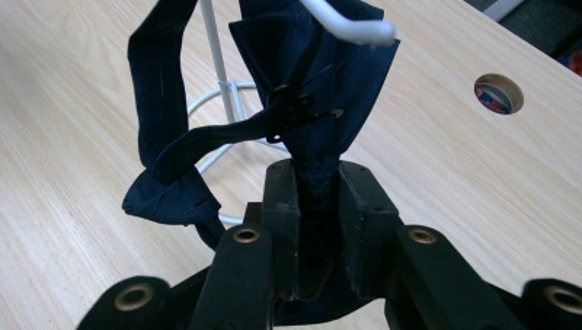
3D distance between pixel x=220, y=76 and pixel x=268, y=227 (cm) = 14.8
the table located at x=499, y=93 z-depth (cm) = 32.7
